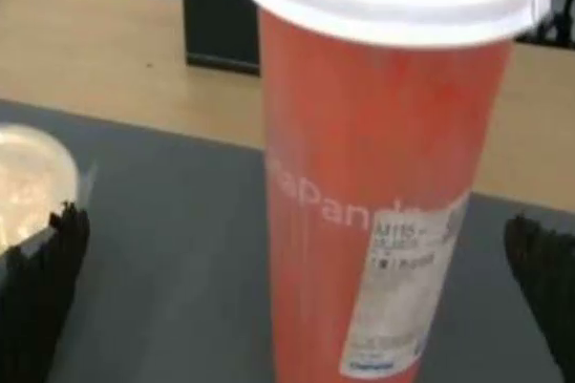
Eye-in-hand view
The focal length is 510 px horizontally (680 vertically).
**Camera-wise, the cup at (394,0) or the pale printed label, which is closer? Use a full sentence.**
Of the cup at (394,0) and the pale printed label, the camera is closer to the cup.

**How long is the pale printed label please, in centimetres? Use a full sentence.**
Measured end to end, the pale printed label is approximately 5.7 cm.

